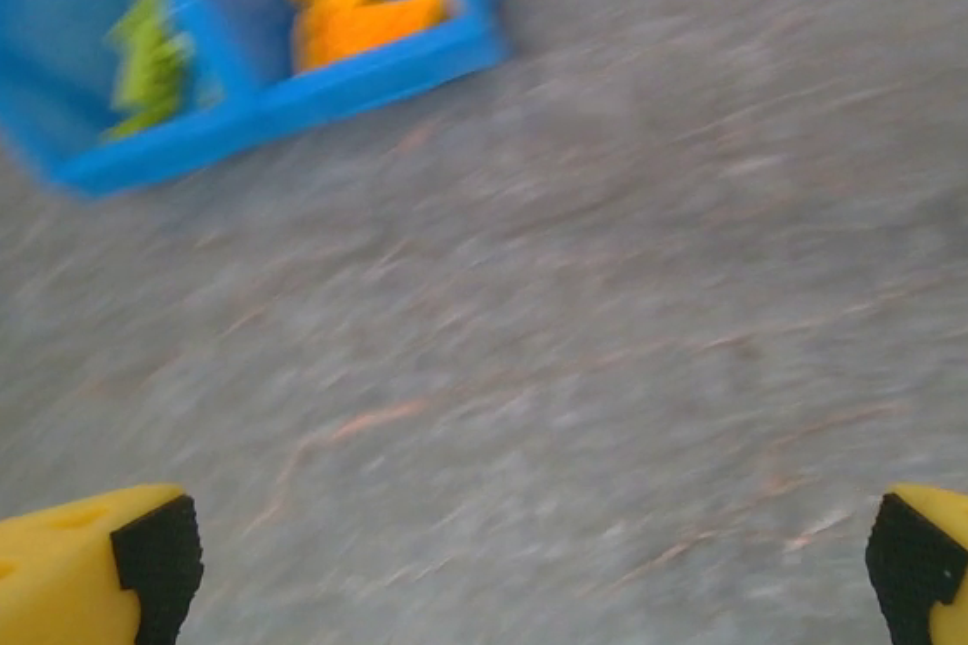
The arm's lateral step to align the jaws with the blue bin near (139, 153) is 24.5 centimeters to the left.
The scene depth at the blue bin near (139, 153) is 42.2 centimeters.
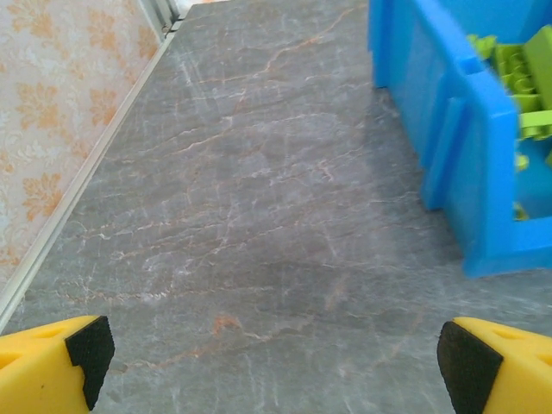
The arm's lateral step to align the jaws with the metal edge rail near (72, 195) is 19.4 centimeters to the left.
The scene depth at the metal edge rail near (72, 195) is 31.9 centimeters.
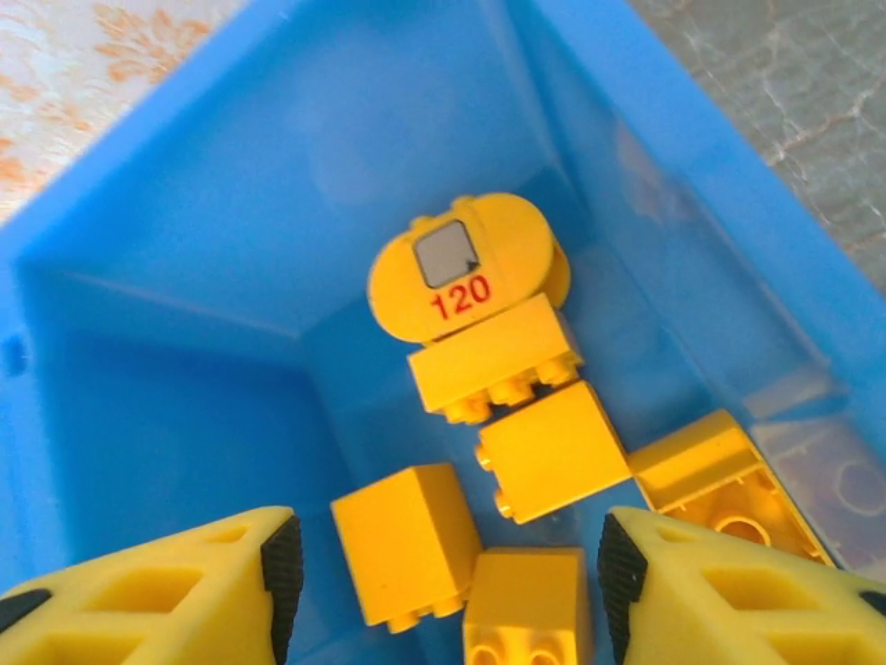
The arm's lateral step to align the jaws with the orange bricks is 1.2 centimeters to the left.
The scene depth at the orange bricks is 16.0 centimeters.
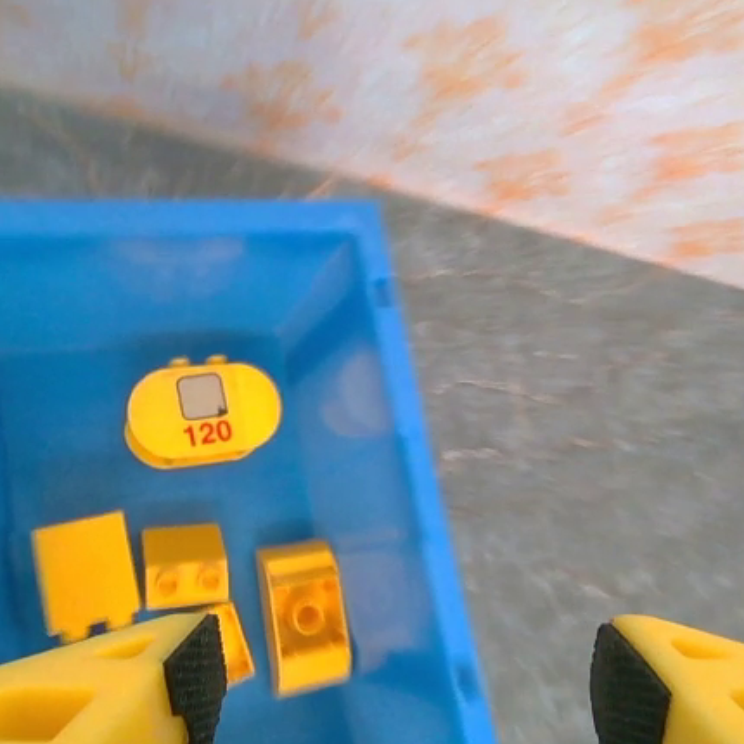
The arm's lateral step to align the jaws with the blue bin near (426, 549) is 0.6 centimeters to the right.
The scene depth at the blue bin near (426, 549) is 23.2 centimeters.
